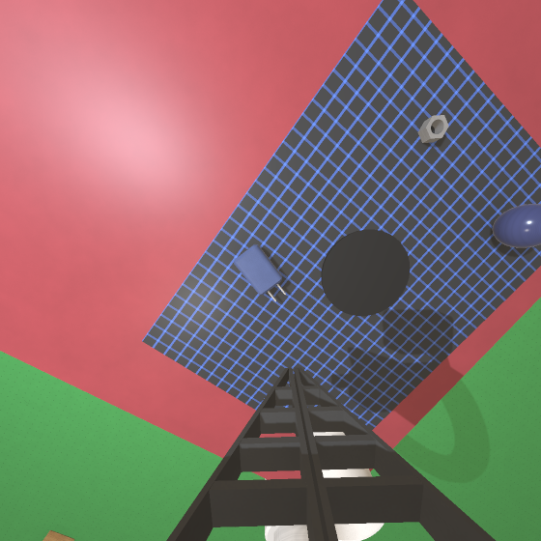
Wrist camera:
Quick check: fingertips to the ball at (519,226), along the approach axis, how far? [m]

About 0.094 m

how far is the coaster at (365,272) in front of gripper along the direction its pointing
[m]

About 0.120 m

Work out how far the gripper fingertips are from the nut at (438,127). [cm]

About 26.1 cm

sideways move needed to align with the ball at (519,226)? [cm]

Right: 22.3 cm

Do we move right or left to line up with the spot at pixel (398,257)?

Right

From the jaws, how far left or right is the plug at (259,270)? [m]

Left: 0.023 m

